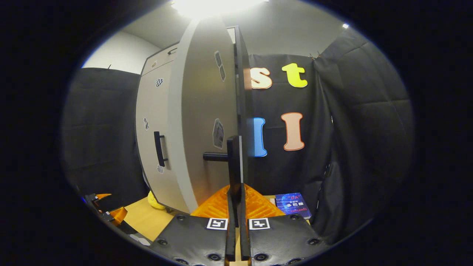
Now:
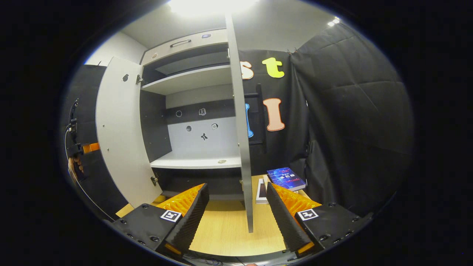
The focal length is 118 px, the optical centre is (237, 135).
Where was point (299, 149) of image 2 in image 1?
[317, 171]
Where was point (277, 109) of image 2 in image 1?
[297, 125]
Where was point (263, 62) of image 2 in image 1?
[283, 68]
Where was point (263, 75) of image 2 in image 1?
[283, 85]
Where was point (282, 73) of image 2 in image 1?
[305, 82]
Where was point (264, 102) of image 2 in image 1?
[283, 116]
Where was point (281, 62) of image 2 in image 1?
[303, 69]
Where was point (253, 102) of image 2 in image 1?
[270, 116]
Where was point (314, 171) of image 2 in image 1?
[328, 195]
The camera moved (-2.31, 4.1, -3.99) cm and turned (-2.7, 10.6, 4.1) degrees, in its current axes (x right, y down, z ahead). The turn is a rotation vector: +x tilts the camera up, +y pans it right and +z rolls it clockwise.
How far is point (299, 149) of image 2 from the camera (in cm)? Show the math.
In image 1: (317, 171)
Lens distortion: too large to triangulate
Depth: about 37.9 cm
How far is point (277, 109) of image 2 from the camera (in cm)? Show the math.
In image 1: (297, 125)
Lens distortion: too large to triangulate
Depth: about 37.4 cm
